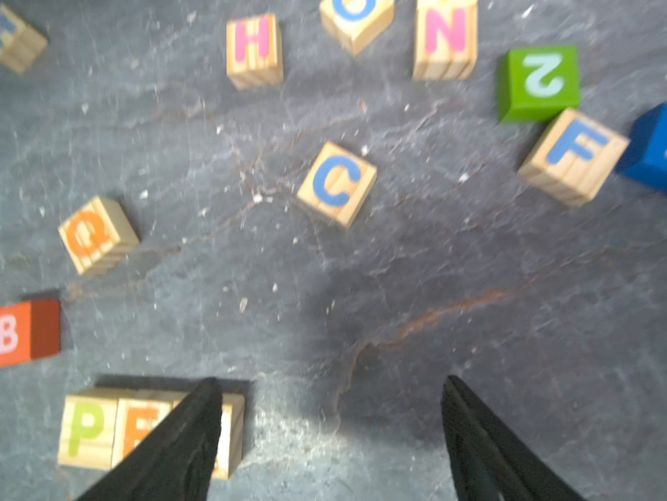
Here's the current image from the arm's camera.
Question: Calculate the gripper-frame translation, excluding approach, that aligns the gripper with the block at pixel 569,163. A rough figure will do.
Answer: right by 4 inches / up by 2 inches

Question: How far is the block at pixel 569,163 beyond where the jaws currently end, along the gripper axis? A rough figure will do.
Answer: about 3 inches

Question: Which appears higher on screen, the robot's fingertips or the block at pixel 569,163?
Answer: the block at pixel 569,163

